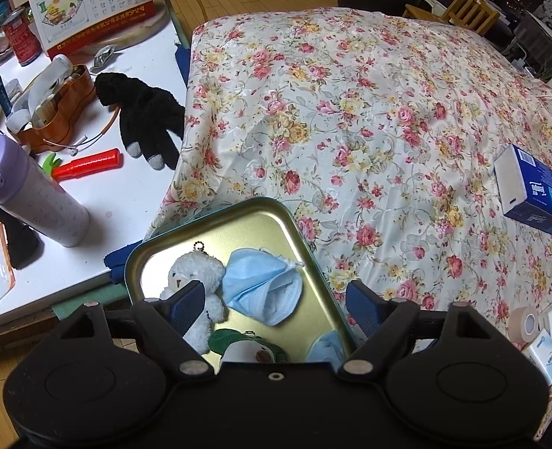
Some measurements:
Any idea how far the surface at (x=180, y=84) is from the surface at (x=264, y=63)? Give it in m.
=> 0.153m
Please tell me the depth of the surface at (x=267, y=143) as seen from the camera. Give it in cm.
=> 31.5cm
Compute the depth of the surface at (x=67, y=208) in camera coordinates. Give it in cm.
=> 25.1cm
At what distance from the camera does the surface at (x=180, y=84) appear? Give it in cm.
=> 39.3cm
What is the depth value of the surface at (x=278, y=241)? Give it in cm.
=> 31.6cm
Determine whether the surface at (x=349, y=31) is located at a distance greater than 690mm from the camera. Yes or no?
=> no
